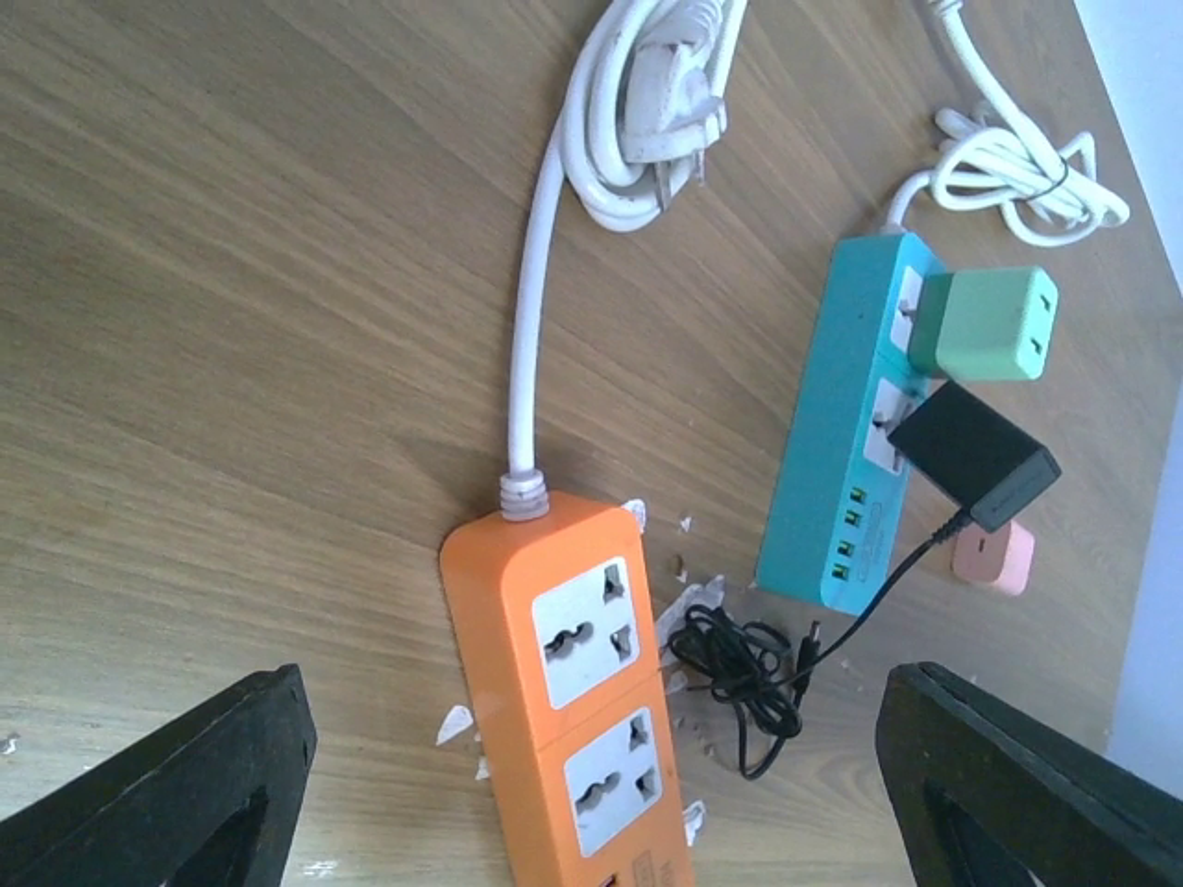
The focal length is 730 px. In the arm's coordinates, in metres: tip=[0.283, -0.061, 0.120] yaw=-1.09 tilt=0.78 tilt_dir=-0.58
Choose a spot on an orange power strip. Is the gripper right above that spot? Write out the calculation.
Orange power strip: pixel (564, 684)
Going straight down, the gripper lands at: (298, 561)
Error right in the image ≈ 0.059 m
Error up in the image ≈ -0.039 m
Image right, in the arm's axes = (cos(yaw), sin(yaw)) = (cos(-1.09), sin(-1.09)) = (0.462, -0.887)
Image up, in the arm's axes = (-sin(yaw), cos(yaw)) = (0.887, 0.462)
Move = error right × image right + error up × image up = 0.059 × (0.462, -0.887) + (-0.039) × (0.887, 0.462) = (-0.007, -0.070) m
Goal = tip + move = (0.283, -0.061) + (-0.007, -0.070) = (0.276, -0.131) m
Length of the move = √((-0.007)² + (-0.070)²) = 0.070 m
Lined up (within 0.02 m)? 0.070 ≥ 0.02, so no
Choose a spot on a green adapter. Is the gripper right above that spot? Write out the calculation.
Green adapter: pixel (989, 324)
Going straight down, the gripper lands at: (298, 561)
Error right in the image ≈ 0.243 m
Error up in the image ≈ 0.063 m
Image right, in the arm's axes = (cos(yaw), sin(yaw)) = (cos(-1.09), sin(-1.09)) = (0.462, -0.887)
Image up, in the arm's axes = (-sin(yaw), cos(yaw)) = (0.887, 0.462)
Move = error right × image right + error up × image up = 0.243 × (0.462, -0.887) + 0.063 × (0.887, 0.462) = (0.168, -0.186) m
Goal = tip + move = (0.283, -0.061) + (0.168, -0.186) = (0.451, -0.247) m
Length of the move = √(0.168² + (-0.186)²) = 0.251 m
Lined up (within 0.02 m)? 0.251 ≥ 0.02, so no
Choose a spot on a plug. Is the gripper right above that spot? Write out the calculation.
Plug: pixel (976, 453)
Going straight down, the gripper lands at: (298, 561)
Error right in the image ≈ 0.222 m
Error up in the image ≈ 0.015 m
Image right, in the arm's axes = (cos(yaw), sin(yaw)) = (cos(-1.09), sin(-1.09)) = (0.462, -0.887)
Image up, in the arm's axes = (-sin(yaw), cos(yaw)) = (0.887, 0.462)
Move = error right × image right + error up × image up = 0.222 × (0.462, -0.887) + 0.015 × (0.887, 0.462) = (0.116, -0.190) m
Goal = tip + move = (0.283, -0.061) + (0.116, -0.190) = (0.399, -0.251) m
Length of the move = √(0.116² + (-0.190)²) = 0.223 m
Lined up (within 0.02 m)? 0.223 ≥ 0.02, so no
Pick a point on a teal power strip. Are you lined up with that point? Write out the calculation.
Teal power strip: pixel (860, 444)
Going straight down, the gripper lands at: (298, 561)
Error right in the image ≈ 0.206 m
Error up in the image ≈ 0.017 m
Image right, in the arm's axes = (cos(yaw), sin(yaw)) = (cos(-1.09), sin(-1.09)) = (0.462, -0.887)
Image up, in the arm's axes = (-sin(yaw), cos(yaw)) = (0.887, 0.462)
Move = error right × image right + error up × image up = 0.206 × (0.462, -0.887) + 0.017 × (0.887, 0.462) = (0.110, -0.175) m
Goal = tip + move = (0.283, -0.061) + (0.110, -0.175) = (0.393, -0.236) m
Length of the move = √(0.110² + (-0.175)²) = 0.207 m
Lined up (within 0.02 m)? 0.207 ≥ 0.02, so no
